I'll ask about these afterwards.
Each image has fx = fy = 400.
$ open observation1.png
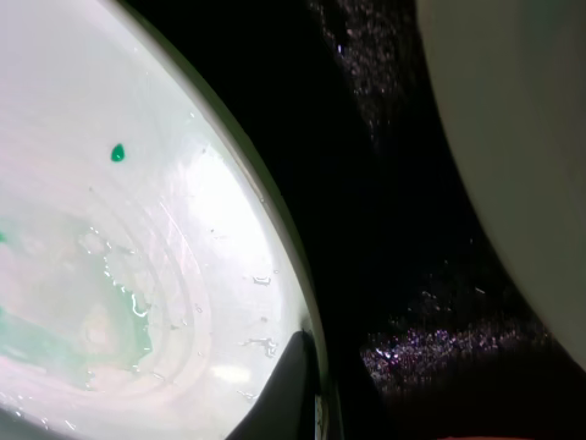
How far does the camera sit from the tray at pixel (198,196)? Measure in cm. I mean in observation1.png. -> 9.5 centimetres.
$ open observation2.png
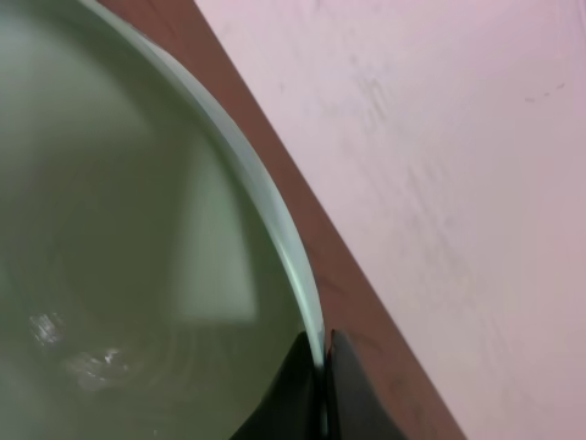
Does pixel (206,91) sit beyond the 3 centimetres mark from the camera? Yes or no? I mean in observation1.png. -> Yes.
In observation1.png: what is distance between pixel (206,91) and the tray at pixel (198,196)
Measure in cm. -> 2.5 centimetres.
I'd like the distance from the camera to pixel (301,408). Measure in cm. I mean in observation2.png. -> 6.4 centimetres.
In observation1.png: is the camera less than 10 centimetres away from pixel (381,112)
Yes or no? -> Yes.
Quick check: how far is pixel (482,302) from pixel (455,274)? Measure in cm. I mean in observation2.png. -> 6.5 centimetres.
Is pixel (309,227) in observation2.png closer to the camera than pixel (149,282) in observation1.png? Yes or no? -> No.
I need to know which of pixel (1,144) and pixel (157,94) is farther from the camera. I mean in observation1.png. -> Pixel (1,144).
